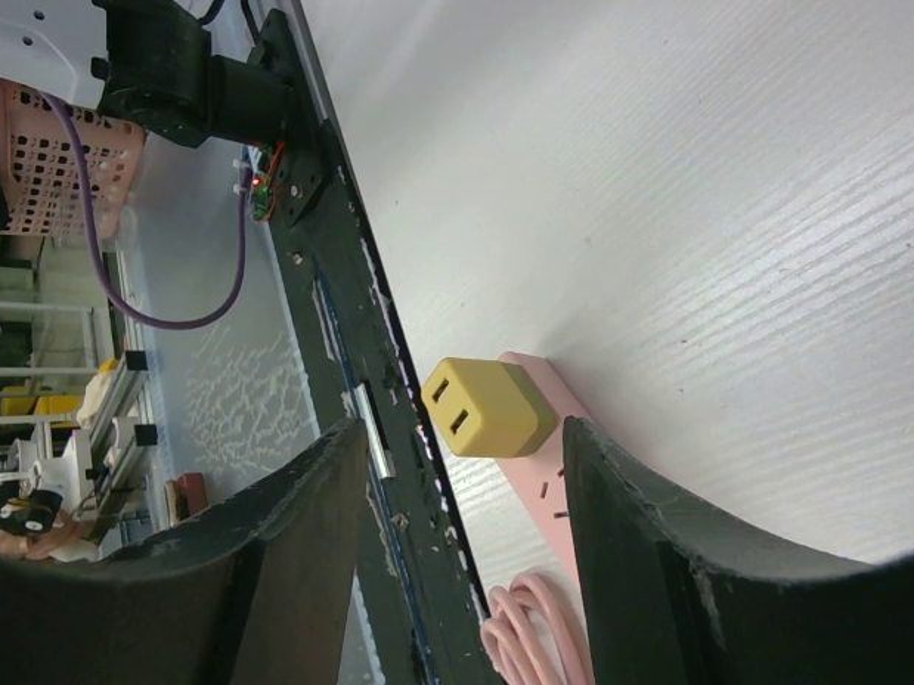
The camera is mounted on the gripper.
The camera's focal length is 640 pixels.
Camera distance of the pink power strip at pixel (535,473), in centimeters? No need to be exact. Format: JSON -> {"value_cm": 29}
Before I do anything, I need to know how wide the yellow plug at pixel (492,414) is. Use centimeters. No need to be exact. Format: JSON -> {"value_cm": 5}
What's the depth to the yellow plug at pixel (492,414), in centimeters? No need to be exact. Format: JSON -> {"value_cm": 26}
